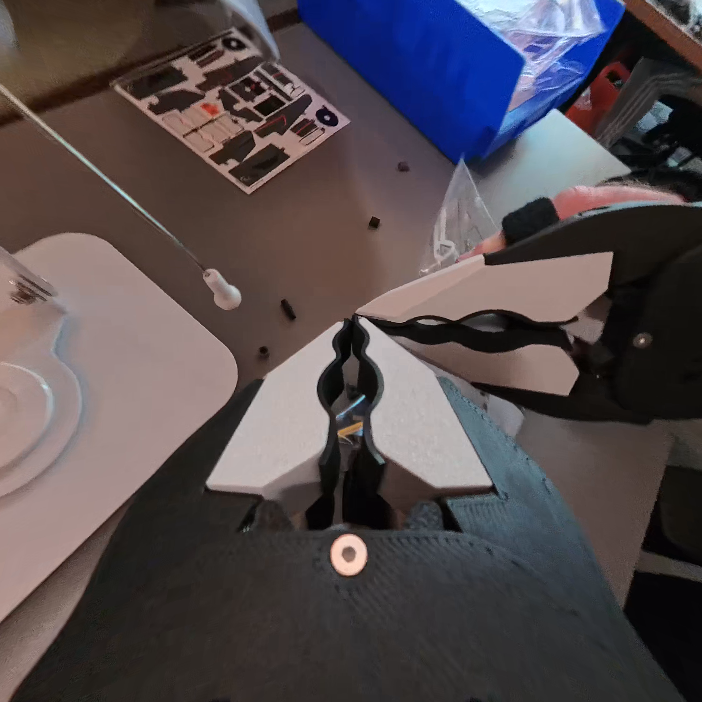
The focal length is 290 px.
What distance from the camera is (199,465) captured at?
0.222 feet

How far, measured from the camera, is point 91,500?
16.3 centimetres

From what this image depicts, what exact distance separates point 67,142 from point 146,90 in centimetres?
8.7

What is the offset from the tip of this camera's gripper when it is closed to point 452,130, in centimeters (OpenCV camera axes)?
(10.3, -20.9, 14.8)

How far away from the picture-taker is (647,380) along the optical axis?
114 millimetres

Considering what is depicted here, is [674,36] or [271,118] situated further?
[674,36]

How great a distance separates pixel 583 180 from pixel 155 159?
0.47 metres

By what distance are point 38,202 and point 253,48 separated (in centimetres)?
26.2

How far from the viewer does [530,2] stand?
247mm

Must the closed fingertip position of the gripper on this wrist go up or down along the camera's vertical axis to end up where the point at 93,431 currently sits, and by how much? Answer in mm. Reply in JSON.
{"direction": "down", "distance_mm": 63}

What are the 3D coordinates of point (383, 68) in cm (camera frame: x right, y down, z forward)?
(3.4, -29.8, 31.1)

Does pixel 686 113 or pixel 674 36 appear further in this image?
pixel 686 113

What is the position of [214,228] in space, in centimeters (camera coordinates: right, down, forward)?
(-11.0, -9.8, 23.6)

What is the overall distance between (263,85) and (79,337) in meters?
0.30

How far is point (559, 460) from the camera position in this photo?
9.41 inches

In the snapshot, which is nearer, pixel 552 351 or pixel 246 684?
pixel 246 684

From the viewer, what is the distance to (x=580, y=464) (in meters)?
0.24

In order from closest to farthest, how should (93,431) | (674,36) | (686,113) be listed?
(93,431), (674,36), (686,113)

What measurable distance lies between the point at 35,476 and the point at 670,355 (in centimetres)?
30.1

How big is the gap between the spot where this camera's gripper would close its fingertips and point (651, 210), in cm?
11.5

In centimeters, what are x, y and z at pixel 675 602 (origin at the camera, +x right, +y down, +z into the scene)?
(25.5, 19.7, 23.1)

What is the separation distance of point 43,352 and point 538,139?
0.54 metres

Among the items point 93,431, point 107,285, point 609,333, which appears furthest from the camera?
point 107,285

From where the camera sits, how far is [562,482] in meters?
0.23

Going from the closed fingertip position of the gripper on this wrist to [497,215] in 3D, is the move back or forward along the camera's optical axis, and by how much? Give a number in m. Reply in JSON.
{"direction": "forward", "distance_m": 0.163}

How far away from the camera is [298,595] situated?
0.04 metres

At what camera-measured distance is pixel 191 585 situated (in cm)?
4.6
